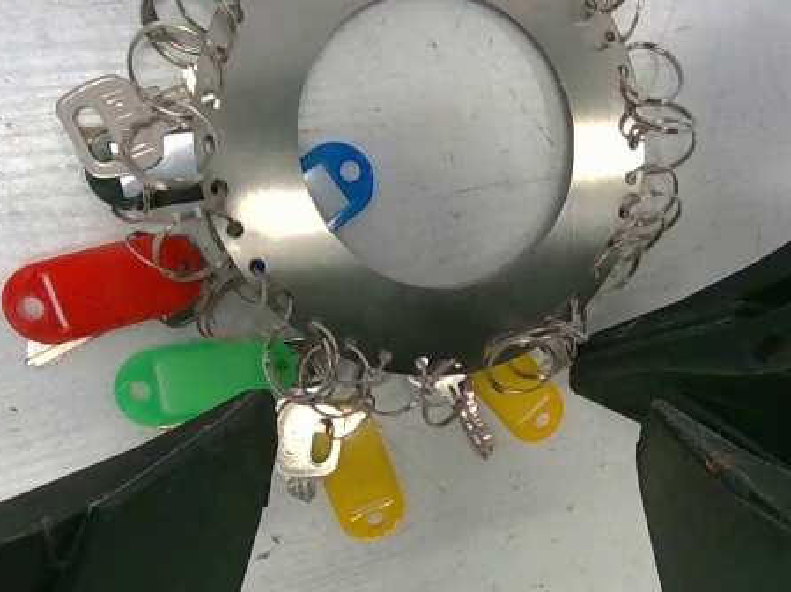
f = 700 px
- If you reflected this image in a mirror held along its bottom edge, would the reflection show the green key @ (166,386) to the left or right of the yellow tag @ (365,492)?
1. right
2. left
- 2
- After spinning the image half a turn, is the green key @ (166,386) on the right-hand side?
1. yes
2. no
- 1
